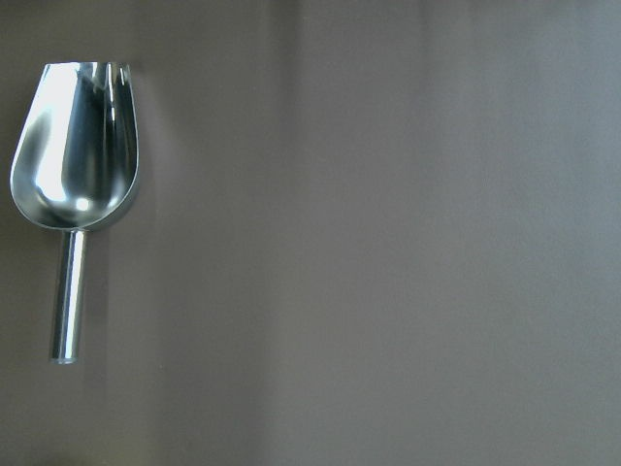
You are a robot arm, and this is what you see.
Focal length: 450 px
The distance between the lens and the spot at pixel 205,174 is 36.7 centimeters.
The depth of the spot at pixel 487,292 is 35.4 centimeters.
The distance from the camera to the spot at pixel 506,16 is 35.9 centimeters.
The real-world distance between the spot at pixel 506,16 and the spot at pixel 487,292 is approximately 22.2 centimeters.
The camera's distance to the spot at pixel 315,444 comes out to 35.6 centimeters.
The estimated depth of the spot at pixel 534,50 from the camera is 35.8 centimeters.
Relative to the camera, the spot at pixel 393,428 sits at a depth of 35.4 centimeters.
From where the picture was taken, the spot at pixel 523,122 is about 35.7 centimeters away.
